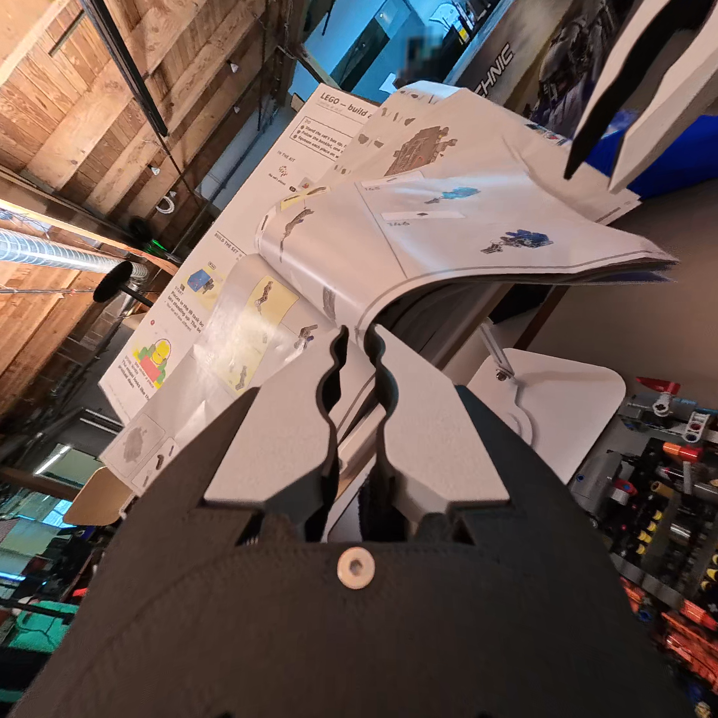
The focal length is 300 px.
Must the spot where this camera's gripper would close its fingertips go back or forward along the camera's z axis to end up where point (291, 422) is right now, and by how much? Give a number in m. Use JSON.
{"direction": "back", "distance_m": 0.070}

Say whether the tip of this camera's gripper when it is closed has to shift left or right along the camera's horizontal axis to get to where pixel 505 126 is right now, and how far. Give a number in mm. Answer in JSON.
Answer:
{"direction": "right", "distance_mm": 126}

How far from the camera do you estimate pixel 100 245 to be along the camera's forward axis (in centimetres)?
417.0

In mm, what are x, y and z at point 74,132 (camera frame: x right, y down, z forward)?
(-3006, -2389, 3184)

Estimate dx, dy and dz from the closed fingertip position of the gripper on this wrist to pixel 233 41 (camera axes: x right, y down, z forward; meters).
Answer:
(-1.762, -4.427, 4.066)

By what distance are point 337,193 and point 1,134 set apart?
443.2 cm

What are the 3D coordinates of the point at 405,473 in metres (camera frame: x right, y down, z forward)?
(0.011, 0.026, 0.068)

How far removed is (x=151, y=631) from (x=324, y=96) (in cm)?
44.2

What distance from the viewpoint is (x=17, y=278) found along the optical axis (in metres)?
3.608

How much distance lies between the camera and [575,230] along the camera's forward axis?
0.170 metres

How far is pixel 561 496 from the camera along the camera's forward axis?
64 mm

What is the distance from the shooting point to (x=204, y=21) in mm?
3786

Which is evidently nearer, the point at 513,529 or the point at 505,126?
the point at 513,529

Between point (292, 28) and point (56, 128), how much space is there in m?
4.043

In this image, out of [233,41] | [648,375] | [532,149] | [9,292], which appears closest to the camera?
[532,149]

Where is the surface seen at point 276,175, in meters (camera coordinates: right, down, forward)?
(-0.091, -0.202, 0.331)

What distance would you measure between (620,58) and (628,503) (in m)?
0.277

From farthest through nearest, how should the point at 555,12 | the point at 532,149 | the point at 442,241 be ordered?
the point at 555,12, the point at 532,149, the point at 442,241

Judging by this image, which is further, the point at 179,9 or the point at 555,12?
the point at 179,9

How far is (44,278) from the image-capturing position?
155.22 inches

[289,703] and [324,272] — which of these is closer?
[289,703]

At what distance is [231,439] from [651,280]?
0.787 ft

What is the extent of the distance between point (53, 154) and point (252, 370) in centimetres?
476.7

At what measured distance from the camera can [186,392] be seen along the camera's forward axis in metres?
0.290

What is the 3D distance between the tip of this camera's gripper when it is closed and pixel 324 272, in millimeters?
59

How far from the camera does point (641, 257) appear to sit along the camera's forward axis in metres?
0.145

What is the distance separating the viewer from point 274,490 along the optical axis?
0.212 feet
